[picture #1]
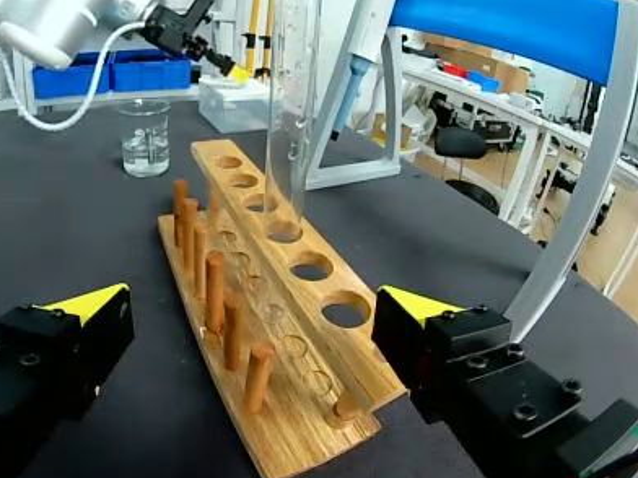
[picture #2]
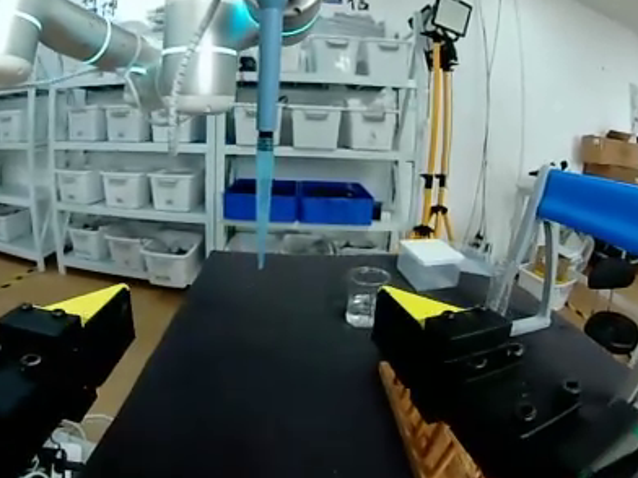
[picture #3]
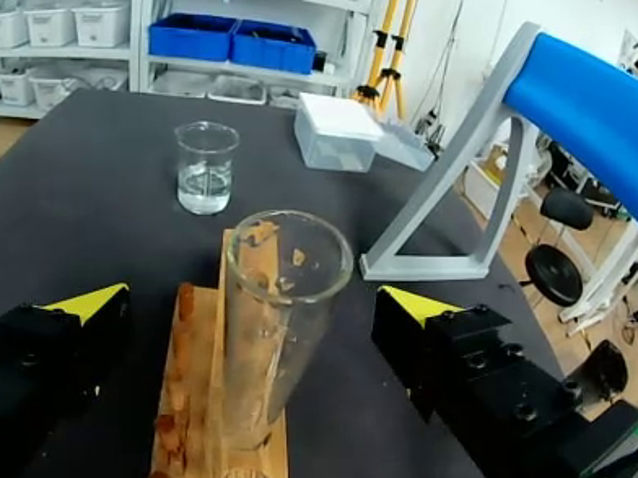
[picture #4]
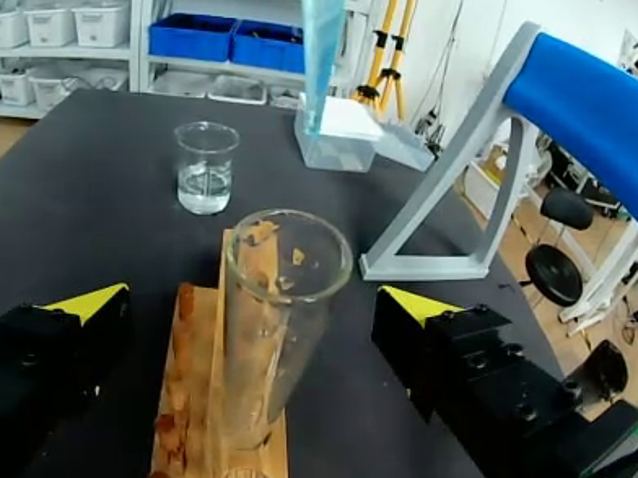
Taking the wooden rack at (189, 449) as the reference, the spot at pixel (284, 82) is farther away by 185 cm.
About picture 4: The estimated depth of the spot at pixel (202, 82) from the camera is 181 cm.
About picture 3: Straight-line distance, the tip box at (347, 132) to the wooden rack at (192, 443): 40 cm.
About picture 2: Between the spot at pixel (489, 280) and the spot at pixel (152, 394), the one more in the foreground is the spot at pixel (152, 394).
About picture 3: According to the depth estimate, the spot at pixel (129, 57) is 139 cm from the camera.
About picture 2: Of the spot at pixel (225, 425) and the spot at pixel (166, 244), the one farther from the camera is the spot at pixel (166, 244).
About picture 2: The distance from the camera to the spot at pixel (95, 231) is 197 cm.
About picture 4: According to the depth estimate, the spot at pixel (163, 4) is 152 cm from the camera.
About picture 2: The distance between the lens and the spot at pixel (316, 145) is 181 cm.
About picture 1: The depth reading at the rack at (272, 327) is 22 cm.
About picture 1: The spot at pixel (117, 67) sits 127 cm from the camera.
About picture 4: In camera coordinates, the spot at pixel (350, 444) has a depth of 22 cm.
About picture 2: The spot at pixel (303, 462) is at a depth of 29 cm.
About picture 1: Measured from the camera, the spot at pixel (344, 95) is 32 cm away.
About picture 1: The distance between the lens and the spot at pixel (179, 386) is 18 cm.
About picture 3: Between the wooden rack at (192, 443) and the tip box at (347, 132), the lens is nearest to the wooden rack.
